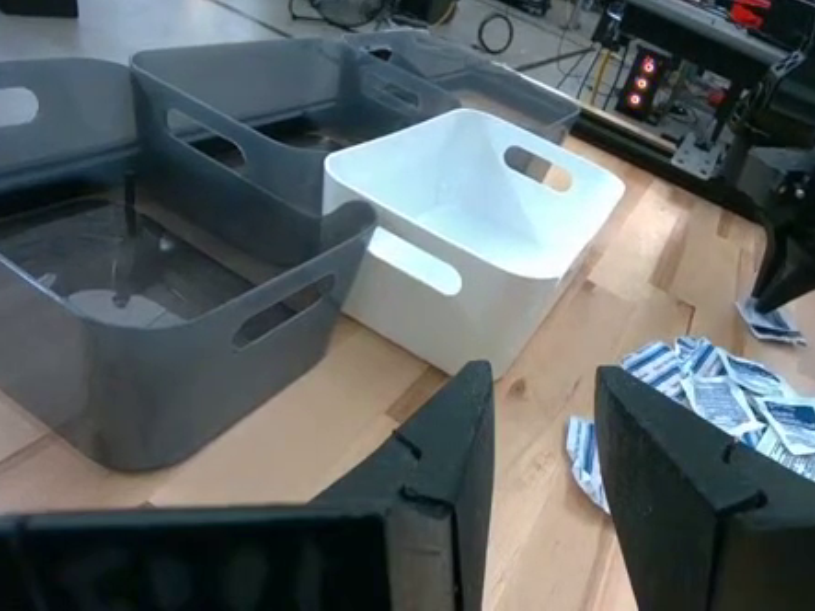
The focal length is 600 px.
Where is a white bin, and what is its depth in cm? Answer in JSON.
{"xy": [475, 225], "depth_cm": 47.9}
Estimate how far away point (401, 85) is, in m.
0.525
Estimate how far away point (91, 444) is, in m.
0.238
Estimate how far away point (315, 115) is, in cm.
54.2
